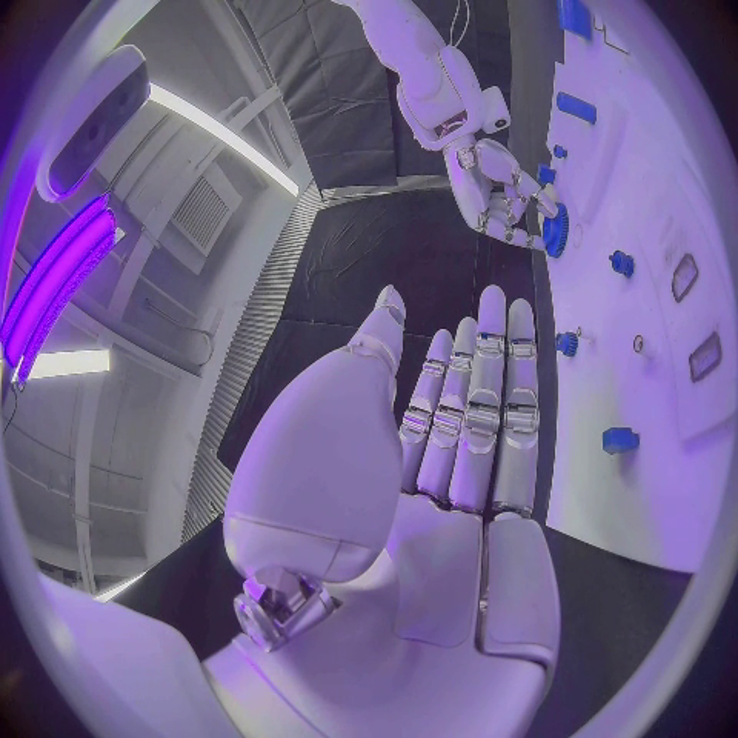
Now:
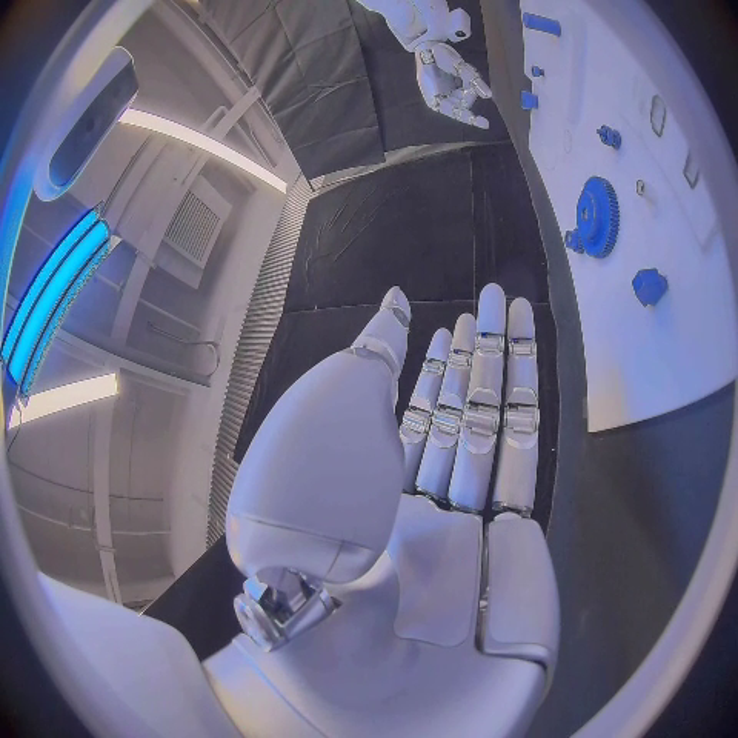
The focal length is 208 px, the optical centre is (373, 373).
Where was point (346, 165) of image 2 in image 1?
[359, 182]
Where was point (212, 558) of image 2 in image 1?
[193, 549]
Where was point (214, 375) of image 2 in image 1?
[206, 366]
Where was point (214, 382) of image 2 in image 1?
[205, 373]
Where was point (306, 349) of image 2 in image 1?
[300, 361]
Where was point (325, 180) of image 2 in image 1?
[336, 193]
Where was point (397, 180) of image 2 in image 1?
[406, 207]
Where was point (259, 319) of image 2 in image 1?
[256, 319]
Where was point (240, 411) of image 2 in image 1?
[228, 408]
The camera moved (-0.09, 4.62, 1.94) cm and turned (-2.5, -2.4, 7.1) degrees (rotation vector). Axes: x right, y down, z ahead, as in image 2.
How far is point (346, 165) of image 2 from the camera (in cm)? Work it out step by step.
Same point in image 1: (359, 182)
Lens distortion: too large to triangulate
Depth by eye ≈ 110.9 cm
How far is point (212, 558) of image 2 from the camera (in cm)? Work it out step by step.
Same point in image 1: (193, 549)
Lens distortion: too large to triangulate
Depth by eye ≈ 54.7 cm
